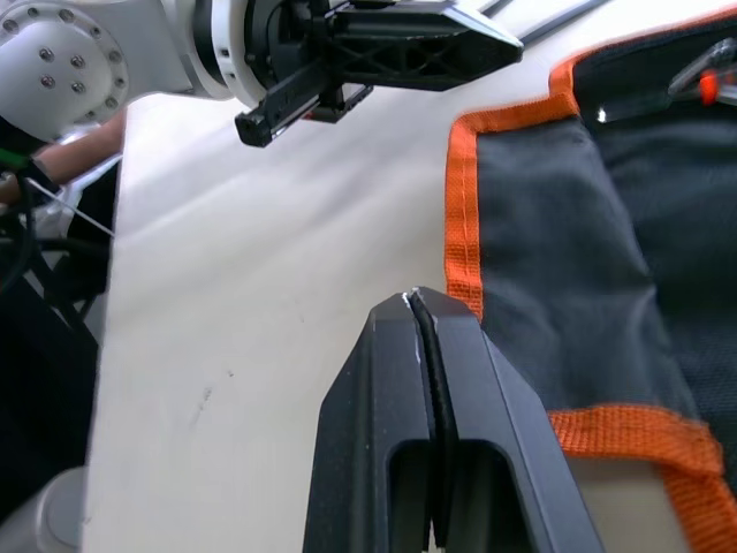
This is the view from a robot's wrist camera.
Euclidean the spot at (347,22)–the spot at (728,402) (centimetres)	16.8
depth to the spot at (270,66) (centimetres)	18.3
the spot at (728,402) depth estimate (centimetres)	9.4
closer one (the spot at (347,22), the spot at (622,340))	spot at (622,340)
